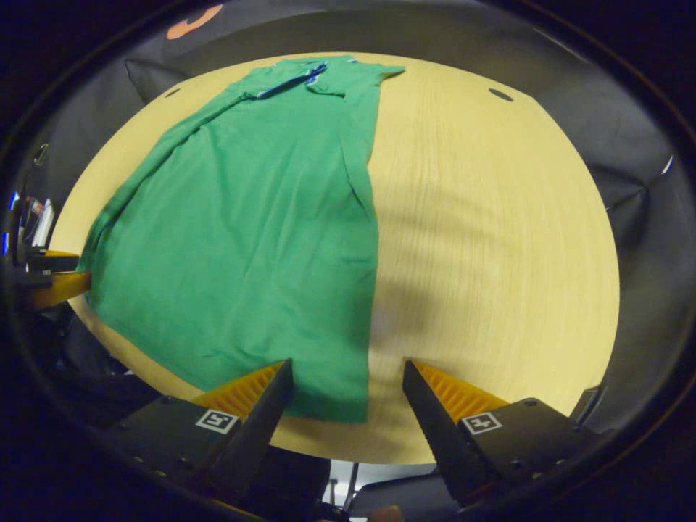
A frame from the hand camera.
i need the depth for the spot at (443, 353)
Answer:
Somewhere near 13.5 centimetres.
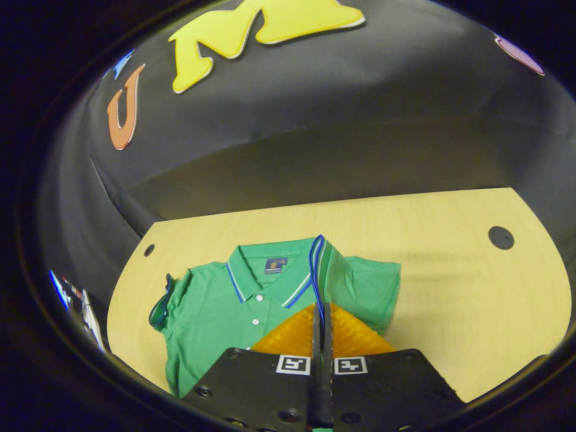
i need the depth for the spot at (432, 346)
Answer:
Somewhere near 11.5 centimetres.
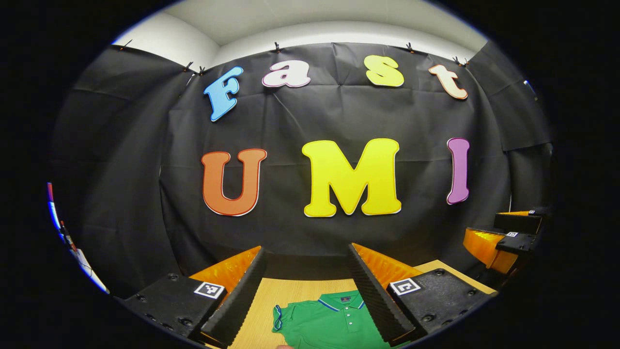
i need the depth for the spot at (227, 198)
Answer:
Somewhere near 47.0 centimetres.
